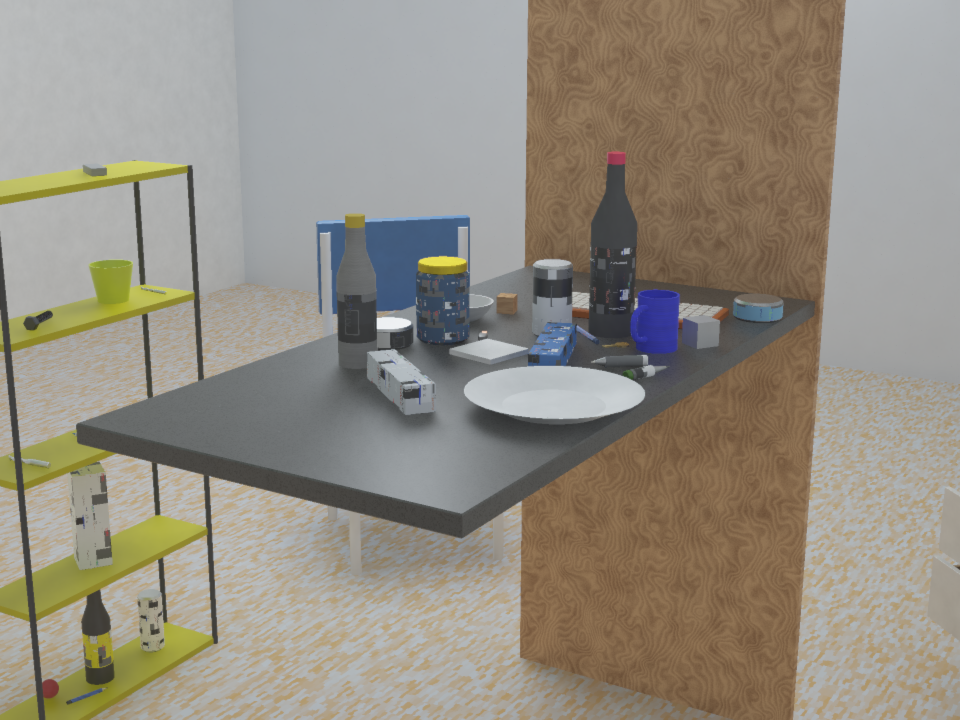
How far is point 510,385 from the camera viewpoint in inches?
76.72

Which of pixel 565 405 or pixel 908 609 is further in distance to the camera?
pixel 908 609

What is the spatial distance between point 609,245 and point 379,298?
1587mm

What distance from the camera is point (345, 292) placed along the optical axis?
2038 millimetres

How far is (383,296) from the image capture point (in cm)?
372.1

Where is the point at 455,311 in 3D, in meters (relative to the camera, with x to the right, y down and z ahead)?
(-0.039, -0.078, 2.186)

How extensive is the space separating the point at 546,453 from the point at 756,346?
69.7 cm

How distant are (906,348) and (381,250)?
8.114 feet

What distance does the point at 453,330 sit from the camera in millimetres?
2193

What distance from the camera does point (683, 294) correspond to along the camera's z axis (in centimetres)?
256.4

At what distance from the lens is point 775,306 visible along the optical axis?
2.35 metres

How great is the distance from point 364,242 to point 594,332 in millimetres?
446

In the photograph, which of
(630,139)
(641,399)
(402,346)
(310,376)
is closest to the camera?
(641,399)

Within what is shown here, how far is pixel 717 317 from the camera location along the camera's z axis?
233.5cm

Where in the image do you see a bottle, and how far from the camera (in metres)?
(356,298), 2.037 metres

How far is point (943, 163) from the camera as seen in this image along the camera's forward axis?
5.01 meters

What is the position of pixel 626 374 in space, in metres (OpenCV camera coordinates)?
(0.216, 0.021, 2.001)

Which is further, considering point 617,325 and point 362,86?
point 362,86
